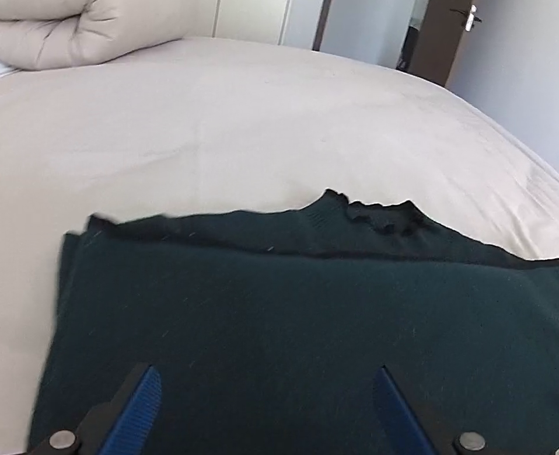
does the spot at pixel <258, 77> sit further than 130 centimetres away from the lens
No.
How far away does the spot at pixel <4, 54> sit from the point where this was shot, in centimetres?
64.5 centimetres.
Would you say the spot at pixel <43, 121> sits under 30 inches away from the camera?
Yes.
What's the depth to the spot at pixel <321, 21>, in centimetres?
224.6 centimetres.
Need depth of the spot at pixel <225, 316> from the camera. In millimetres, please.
188 millimetres.
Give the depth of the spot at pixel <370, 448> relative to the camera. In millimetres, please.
139 millimetres.
